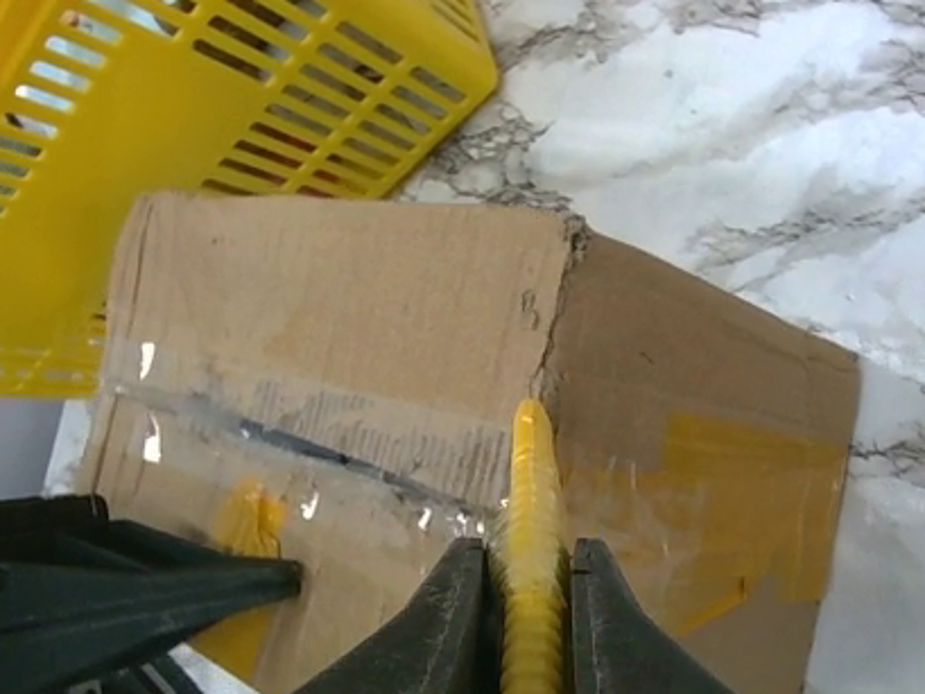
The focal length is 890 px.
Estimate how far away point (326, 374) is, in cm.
26.4
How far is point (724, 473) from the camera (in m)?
0.27
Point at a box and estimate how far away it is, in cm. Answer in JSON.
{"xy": [324, 365], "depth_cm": 26.5}
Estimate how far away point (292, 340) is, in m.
0.28
